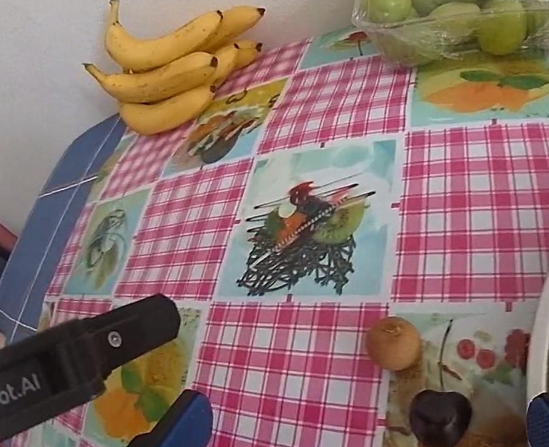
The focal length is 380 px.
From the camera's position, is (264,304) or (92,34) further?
(92,34)

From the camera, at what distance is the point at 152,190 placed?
0.38m

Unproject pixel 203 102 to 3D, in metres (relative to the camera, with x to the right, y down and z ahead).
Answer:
(-0.084, -0.135, 0.409)

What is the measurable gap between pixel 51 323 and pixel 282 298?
0.31 meters

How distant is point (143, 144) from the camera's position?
0.47 meters

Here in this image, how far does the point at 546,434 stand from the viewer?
0.230ft

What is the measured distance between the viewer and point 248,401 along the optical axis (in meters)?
0.20

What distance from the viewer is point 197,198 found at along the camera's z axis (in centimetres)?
32.8

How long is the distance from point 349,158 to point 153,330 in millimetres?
181

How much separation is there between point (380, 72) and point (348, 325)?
0.761ft

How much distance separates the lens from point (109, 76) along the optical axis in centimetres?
43.4

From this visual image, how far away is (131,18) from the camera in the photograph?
0.46 m

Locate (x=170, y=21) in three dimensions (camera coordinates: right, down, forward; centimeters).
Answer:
(-15.4, -27.1, 45.2)

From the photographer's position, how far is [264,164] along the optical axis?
0.999ft

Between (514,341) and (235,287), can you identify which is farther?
(235,287)

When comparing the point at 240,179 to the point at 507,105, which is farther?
the point at 240,179

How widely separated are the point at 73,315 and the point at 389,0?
1.337 feet

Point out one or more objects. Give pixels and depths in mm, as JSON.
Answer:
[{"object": "desk", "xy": [297, 384], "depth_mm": 191}]
